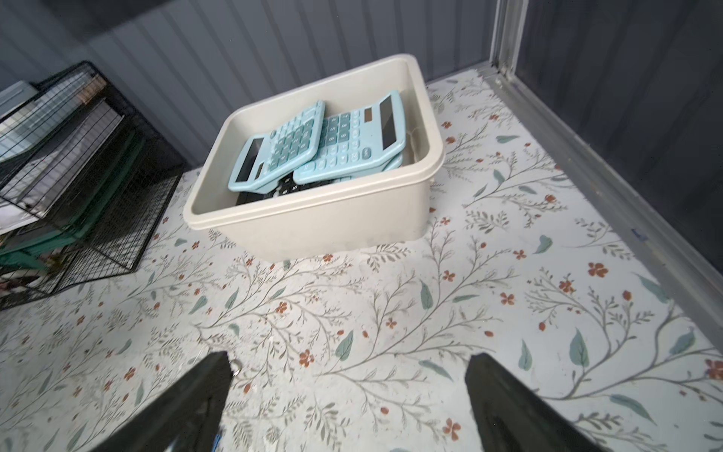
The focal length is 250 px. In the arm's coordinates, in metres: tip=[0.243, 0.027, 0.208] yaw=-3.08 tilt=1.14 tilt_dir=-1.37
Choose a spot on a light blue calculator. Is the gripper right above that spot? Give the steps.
Light blue calculator: pixel (362, 138)
Spot straight below the gripper: (411, 406)
Gap right in the picture: about -0.014 m
Gap up in the picture: about 0.251 m
Picture right, in the arm's axes = (cos(yaw), sin(yaw)) = (cos(-3.08), sin(-3.08)) = (-0.998, -0.062)
Picture up, in the arm's axes = (-sin(yaw), cos(yaw)) = (0.062, -0.998)
Move = gap right * picture right + gap up * picture up = -0.014 * (-0.998, -0.062) + 0.251 * (0.062, -0.998) = (0.030, -0.250) m
Target = tip + move = (0.243, 0.027) + (0.030, -0.250) = (0.273, -0.223) m
Distance to move = sqrt(0.030^2 + (-0.250)^2) = 0.252 m
Lined up (within 0.02 m)? 0.252 >= 0.02, so no
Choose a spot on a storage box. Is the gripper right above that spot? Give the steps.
Storage box: pixel (367, 211)
Spot straight below the gripper: (411, 406)
Gap right in the picture: about -0.015 m
Gap up in the picture: about 0.157 m
Picture right, in the arm's axes = (cos(yaw), sin(yaw)) = (cos(-3.08), sin(-3.08)) = (-0.998, -0.062)
Picture up, in the arm's axes = (-sin(yaw), cos(yaw)) = (0.062, -0.998)
Move = gap right * picture right + gap up * picture up = -0.015 * (-0.998, -0.062) + 0.157 * (0.062, -0.998) = (0.025, -0.156) m
Target = tip + move = (0.243, 0.027) + (0.025, -0.156) = (0.268, -0.129) m
Distance to move = sqrt(0.025^2 + (-0.156)^2) = 0.158 m
Lined up (within 0.02 m)? 0.158 >= 0.02, so no
